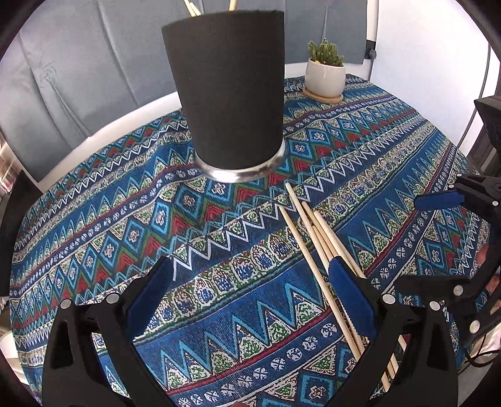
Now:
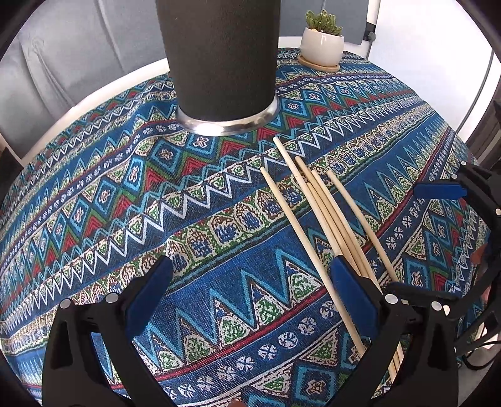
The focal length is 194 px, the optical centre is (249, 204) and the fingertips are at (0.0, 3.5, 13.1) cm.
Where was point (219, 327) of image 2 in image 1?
[240, 345]
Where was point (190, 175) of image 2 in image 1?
[211, 221]
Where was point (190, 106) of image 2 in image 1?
[206, 154]
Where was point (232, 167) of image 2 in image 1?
[248, 214]
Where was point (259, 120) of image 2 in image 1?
[270, 164]
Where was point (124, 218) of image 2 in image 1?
[155, 257]
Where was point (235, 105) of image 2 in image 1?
[247, 153]
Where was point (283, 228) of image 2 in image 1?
[291, 266]
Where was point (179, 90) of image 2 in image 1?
[195, 139]
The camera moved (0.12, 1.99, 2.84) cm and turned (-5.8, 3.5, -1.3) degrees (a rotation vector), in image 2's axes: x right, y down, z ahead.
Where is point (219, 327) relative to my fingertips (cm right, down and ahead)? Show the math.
Same point in image 1: (240, 345)
Lens distortion: too large to triangulate
Depth ≈ 9.6 cm
Right of the camera ≈ -1.8 cm
Down from the camera ≈ 7.3 cm
From the fingertips = (right, down, depth) − fingertips = (-1.8, 7.3, 9.6) − (0.0, 3.5, 13.1) = (-1.8, 3.8, -3.5) cm
Between the fingers? no
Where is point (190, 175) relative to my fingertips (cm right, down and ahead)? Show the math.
Same point in image 1: (211, 221)
Lens distortion: small
Corrected for the turn = (211, 221) rotated by (5.8, -3.5, 1.3) degrees = (199, 200)
Shift in y = 200 − 175 = 25 px
Pixels from centre = 200 − 204 = -4 px
Depth = (focal length × move down − pixels from centre × move ahead) / shift = (194 × 1.99 − (-4) × 2.84) / 25 = (386.06 − (-11.36)) / 25 = 397.42 / 25 = 15.9 cm
Right of the camera ≈ -5.1 cm
Down from the camera ≈ -2.4 cm
From the fingertips = (right, down, depth) − fingertips = (-5.1, -2.4, 15.9) − (0.0, 3.5, 13.1) = (-5.1, -5.9, 2.8) cm
Between the fingers? no
